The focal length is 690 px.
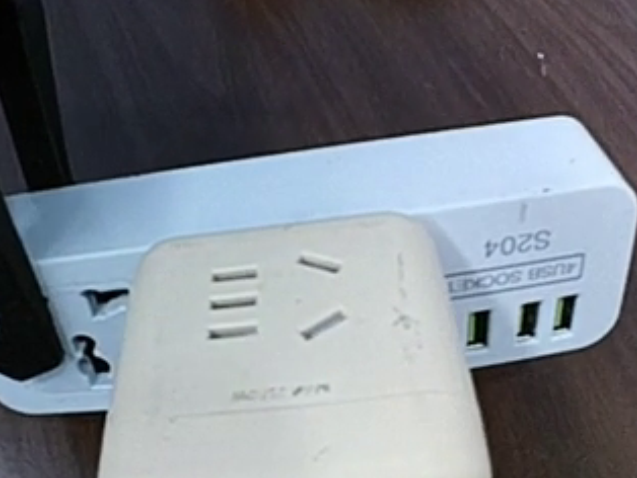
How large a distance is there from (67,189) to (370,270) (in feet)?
0.272

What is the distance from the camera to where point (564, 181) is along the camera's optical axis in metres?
0.140

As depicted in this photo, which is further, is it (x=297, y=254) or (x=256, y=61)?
(x=256, y=61)

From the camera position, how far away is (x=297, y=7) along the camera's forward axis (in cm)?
29.4

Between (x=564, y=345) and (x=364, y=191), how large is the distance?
6.4 cm

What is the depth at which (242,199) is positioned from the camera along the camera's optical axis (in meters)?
0.146

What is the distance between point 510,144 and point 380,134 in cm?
10.9

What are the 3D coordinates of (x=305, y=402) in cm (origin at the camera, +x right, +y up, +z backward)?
(-0.2, -2.3, -9.5)

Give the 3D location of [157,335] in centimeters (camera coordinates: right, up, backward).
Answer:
(-2.5, -1.5, -10.6)

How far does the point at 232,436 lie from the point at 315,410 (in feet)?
0.039

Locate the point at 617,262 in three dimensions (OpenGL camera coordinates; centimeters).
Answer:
(6.9, -0.6, -14.8)

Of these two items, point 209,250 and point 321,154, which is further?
point 321,154

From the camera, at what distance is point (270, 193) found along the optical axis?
0.146m

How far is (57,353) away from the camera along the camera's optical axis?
0.476ft

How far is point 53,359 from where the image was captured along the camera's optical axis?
0.145 m

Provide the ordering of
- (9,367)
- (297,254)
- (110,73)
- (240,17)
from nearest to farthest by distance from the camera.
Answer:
(297,254)
(9,367)
(110,73)
(240,17)

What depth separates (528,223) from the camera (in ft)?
0.460

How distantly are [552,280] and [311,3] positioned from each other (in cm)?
19.5

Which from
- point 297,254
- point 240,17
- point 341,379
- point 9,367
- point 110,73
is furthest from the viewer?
point 240,17

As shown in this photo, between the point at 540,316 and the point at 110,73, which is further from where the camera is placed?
the point at 110,73

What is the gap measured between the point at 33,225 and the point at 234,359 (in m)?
0.073

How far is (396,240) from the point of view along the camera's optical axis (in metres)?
0.117

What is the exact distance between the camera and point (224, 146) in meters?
0.250
